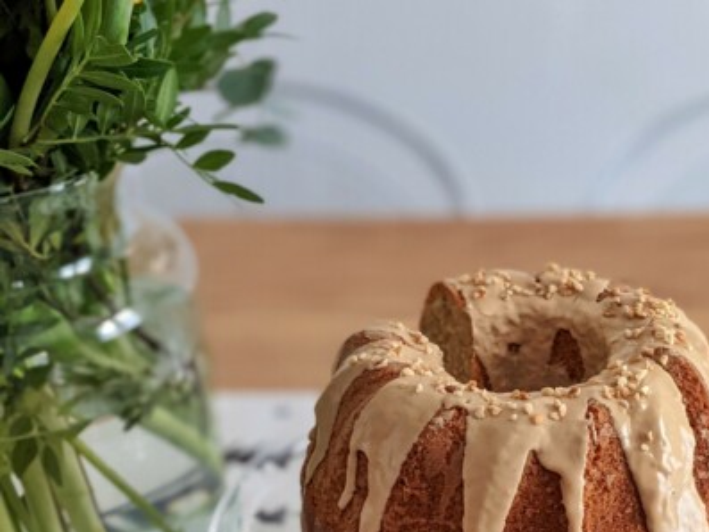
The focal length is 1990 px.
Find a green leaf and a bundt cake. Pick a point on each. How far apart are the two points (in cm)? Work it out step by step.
Green leaf: pixel (109, 81), depth ≈ 94.0 cm
Bundt cake: pixel (527, 475), depth ≈ 92.5 cm
Offset in the image plane ≈ 27.1 cm
Depth offset = 94.0 - 92.5 = 1.5 cm
Straight-line distance = √(offset in the image plane² + depth offset²) = √(27.1² + 1.5²) = 27.1 cm
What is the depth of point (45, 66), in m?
0.941
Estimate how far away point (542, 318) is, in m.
1.037
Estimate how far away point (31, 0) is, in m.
0.960
